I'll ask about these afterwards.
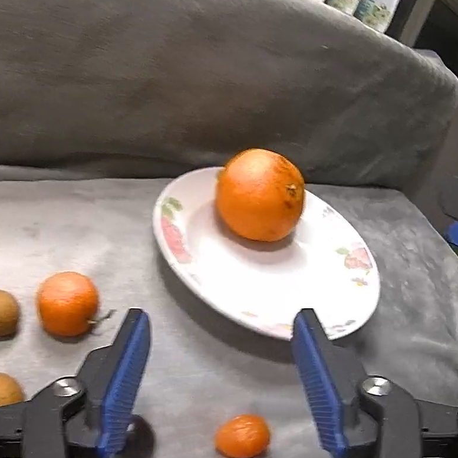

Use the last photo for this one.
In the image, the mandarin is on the left.
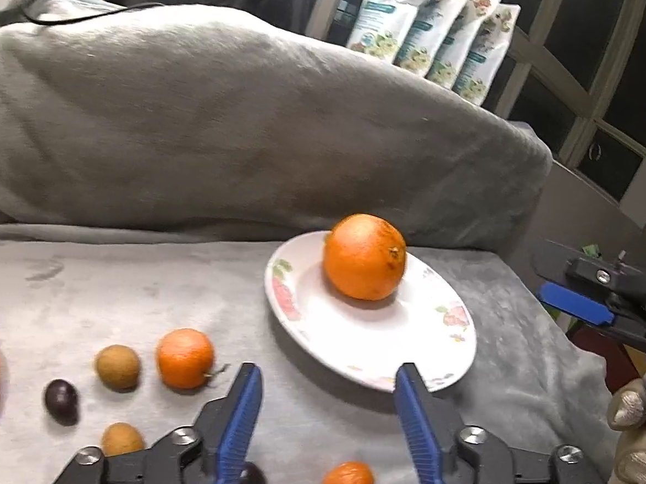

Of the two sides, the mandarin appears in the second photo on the left.
